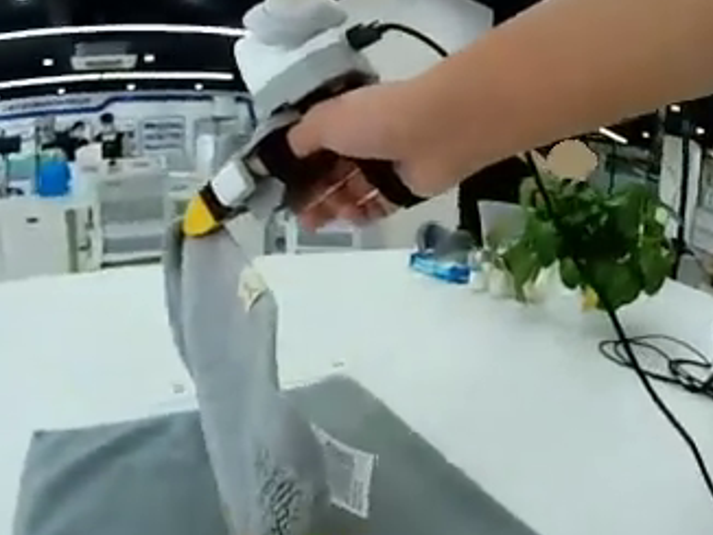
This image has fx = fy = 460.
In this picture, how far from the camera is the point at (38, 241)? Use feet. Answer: 6.9 feet, roughly.
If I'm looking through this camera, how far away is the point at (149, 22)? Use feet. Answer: About 14.9 feet.
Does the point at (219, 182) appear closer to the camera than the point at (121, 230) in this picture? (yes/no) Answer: yes
